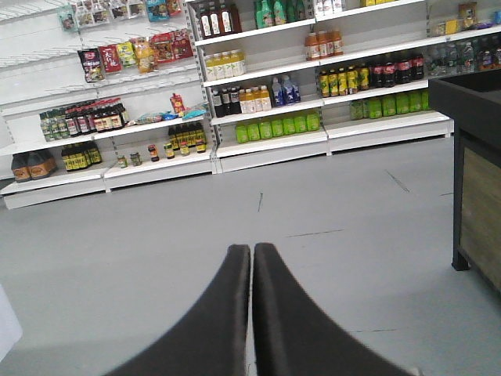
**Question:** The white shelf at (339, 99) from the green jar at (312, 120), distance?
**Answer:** 11.4 inches

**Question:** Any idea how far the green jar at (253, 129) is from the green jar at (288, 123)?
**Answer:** 11.4 inches

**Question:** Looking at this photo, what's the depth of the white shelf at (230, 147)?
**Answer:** 124.9 inches

